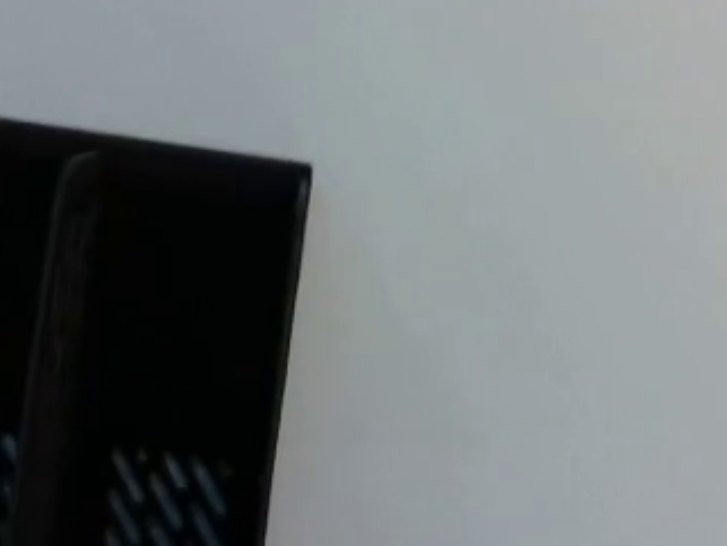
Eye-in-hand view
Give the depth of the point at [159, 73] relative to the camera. approximately 589mm
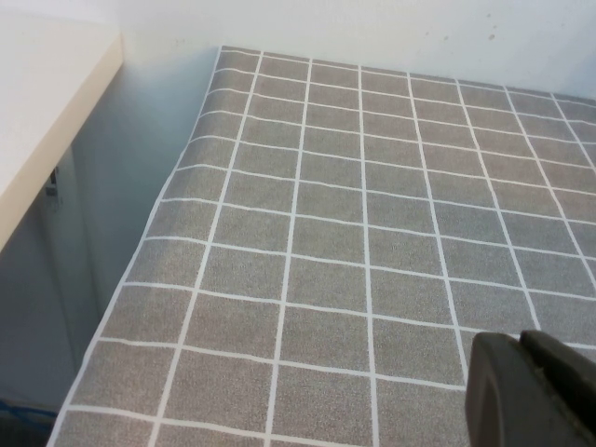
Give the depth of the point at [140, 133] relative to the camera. approximately 691mm
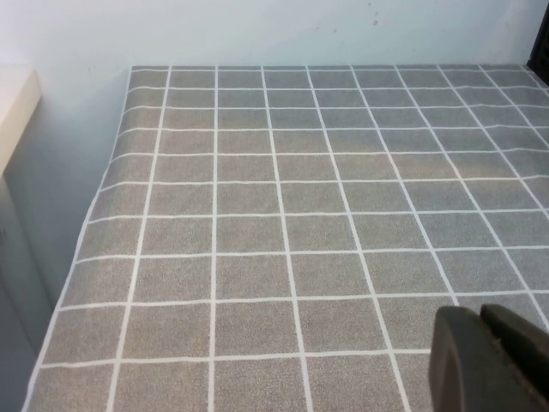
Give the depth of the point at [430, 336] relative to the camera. approximately 326mm
